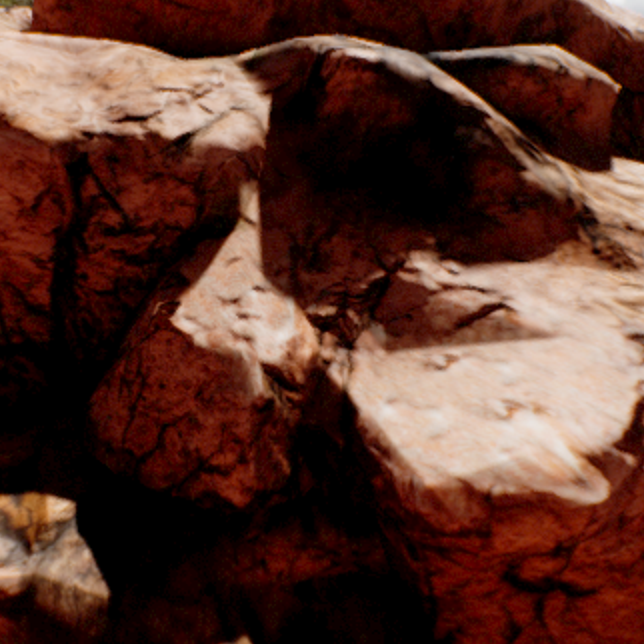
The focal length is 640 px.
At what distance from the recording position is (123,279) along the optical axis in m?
16.0

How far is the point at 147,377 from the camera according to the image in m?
14.0

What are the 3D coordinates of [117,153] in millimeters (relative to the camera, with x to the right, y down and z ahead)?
(-5464, -4513, 15999)

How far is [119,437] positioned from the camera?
1435 cm

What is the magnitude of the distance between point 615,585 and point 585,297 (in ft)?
21.4

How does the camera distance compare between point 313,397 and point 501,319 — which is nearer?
point 313,397

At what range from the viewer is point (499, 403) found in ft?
45.0

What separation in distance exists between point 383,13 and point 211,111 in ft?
30.0

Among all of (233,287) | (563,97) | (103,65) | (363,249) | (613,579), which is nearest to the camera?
(613,579)

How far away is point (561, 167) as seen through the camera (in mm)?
19713

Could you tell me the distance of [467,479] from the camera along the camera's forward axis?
12.2 m

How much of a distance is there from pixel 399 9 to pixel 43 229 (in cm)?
1511

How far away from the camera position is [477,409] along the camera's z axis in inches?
537

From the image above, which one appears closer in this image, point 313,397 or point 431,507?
point 431,507

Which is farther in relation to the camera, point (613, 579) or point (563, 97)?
point (563, 97)

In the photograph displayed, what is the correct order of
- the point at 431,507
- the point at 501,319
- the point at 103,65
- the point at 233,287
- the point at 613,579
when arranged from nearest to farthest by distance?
1. the point at 431,507
2. the point at 613,579
3. the point at 233,287
4. the point at 501,319
5. the point at 103,65

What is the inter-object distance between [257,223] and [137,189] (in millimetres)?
3285

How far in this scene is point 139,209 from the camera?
16.0m

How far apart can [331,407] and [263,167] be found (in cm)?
709

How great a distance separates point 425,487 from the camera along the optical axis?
12232 millimetres

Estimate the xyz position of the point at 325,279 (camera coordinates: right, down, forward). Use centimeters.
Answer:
(-2, -114, 1612)

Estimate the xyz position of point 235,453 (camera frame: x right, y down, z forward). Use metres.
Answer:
(-1.85, 2.60, 13.24)

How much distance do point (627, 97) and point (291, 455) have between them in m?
19.5
